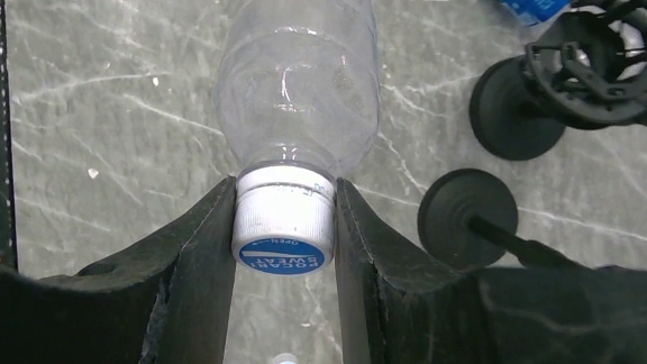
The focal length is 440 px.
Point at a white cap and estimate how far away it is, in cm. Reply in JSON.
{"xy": [284, 233], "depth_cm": 11.8}
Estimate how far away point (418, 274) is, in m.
0.07
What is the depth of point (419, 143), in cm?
46.2
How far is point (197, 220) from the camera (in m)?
0.10
